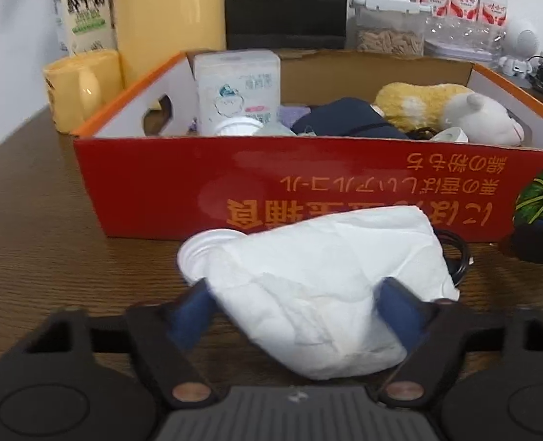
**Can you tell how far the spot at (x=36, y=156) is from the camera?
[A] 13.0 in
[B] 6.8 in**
[A] 13.0 in

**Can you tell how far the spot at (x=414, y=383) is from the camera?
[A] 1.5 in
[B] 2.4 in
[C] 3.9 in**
[B] 2.4 in

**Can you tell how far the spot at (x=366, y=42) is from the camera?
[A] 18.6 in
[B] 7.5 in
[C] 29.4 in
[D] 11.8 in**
[A] 18.6 in

